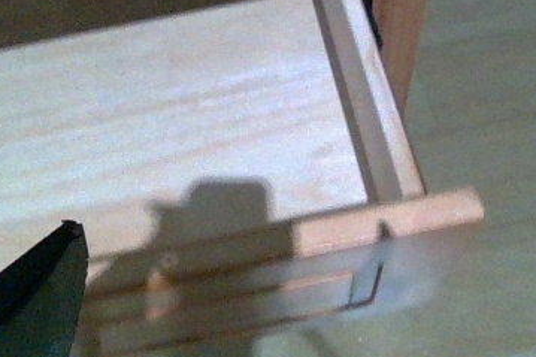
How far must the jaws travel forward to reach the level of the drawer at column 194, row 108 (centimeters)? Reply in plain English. The forward offset of the drawer at column 194, row 108 from the gripper's fingertips along the tool axis is 26.8 centimeters.
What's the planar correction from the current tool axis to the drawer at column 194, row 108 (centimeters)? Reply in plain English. Aligning the claw with the drawer at column 194, row 108 in the gripper's own frame takes 6.3 centimeters left and 12.7 centimeters down.
